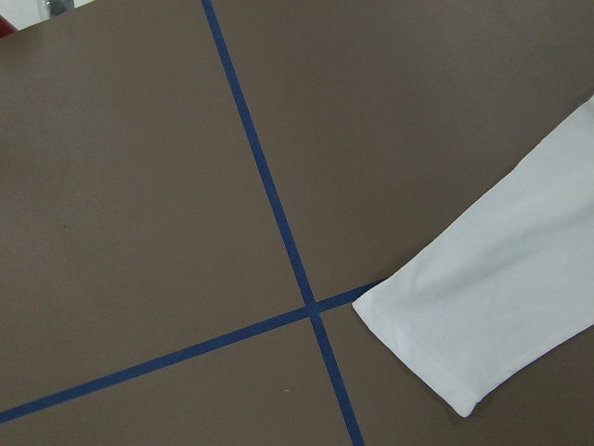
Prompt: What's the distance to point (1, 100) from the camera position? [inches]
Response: ~18.1 inches

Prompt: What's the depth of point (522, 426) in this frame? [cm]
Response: ~36.3 centimeters

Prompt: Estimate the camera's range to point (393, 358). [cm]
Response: ~38.2 centimeters

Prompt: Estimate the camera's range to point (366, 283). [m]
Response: ~0.395 meters

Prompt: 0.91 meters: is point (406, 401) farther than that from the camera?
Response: nope

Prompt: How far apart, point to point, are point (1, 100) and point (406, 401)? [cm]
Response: ~51.0 centimeters

